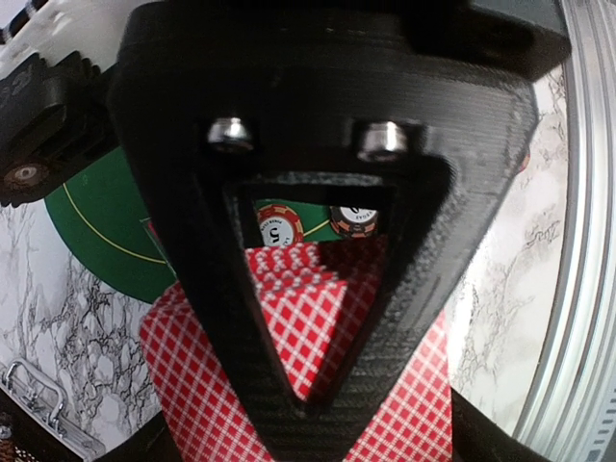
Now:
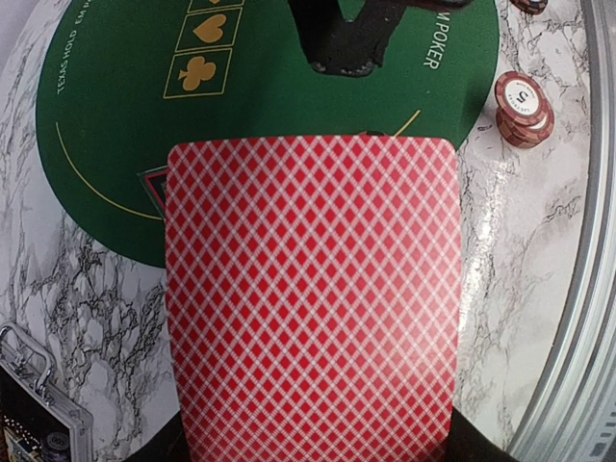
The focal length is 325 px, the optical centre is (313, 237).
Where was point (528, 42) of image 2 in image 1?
hidden
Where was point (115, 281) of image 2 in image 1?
[123, 320]
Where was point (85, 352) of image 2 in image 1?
[96, 386]
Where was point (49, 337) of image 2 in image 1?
[60, 372]
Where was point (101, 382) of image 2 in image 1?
[113, 414]
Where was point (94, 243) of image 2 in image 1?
[102, 284]
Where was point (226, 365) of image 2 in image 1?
moved
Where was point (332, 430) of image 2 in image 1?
moved
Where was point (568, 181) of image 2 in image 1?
[546, 207]
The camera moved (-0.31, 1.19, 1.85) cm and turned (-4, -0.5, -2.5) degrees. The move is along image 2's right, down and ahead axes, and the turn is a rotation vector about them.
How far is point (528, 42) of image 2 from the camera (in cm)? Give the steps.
Match in image 1: hidden, so can't triangulate
Depth by eye ≈ 19.7 cm
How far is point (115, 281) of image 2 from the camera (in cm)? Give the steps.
Match in image 1: (123, 320)
Lens distortion: too large to triangulate
Depth by eye ≈ 23.4 cm
